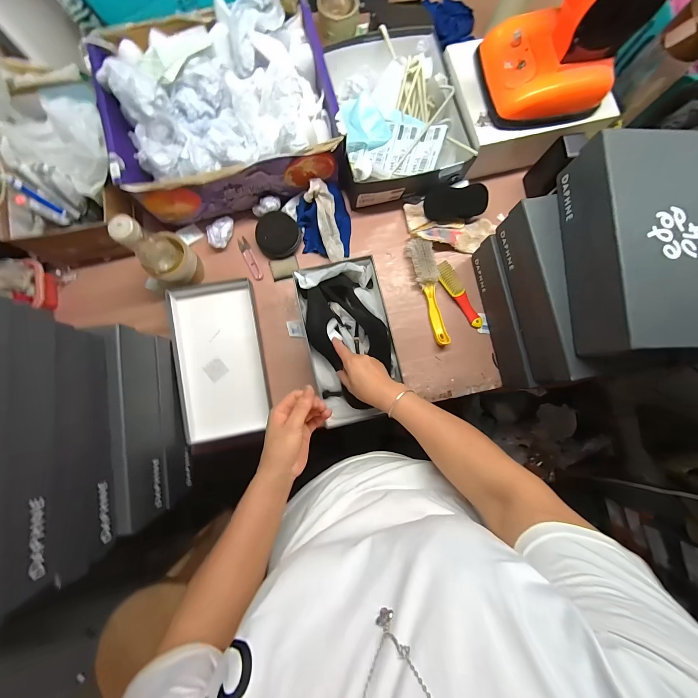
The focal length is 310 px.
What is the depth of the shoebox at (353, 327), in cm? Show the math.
Endpoints: (332, 263), (369, 419)
True size ≈ 31.4 cm
Size in pixels = √((369 − 332)² + (419 − 263)²) = 160 px
Depth = focal length × true size / size in pixels = 310 × 31.4 / 160 = 60.8 cm
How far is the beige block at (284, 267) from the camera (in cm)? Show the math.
Endpoints: (270, 271), (298, 265)
True size ≈ 6.1 cm
Size in pixels = √((298 − 270)² + (271 − 265)²) = 29 px
Depth = focal length × true size / size in pixels = 310 × 6.1 / 29 = 65.2 cm
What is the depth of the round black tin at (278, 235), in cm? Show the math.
Endpoints: (278, 210), (278, 260)
True size ≈ 10.4 cm
Size in pixels = 260 − 210 = 50 px
Depth = focal length × true size / size in pixels = 310 × 10.4 / 50 = 64.5 cm
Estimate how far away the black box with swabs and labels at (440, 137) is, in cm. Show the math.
Endpoints: (378, 34), (415, 196)
True size ≈ 35.1 cm
Size in pixels = √((415 − 378)² + (196 − 34)²) = 166 px
Depth = focal length × true size / size in pixels = 310 × 35.1 / 166 = 65.5 cm
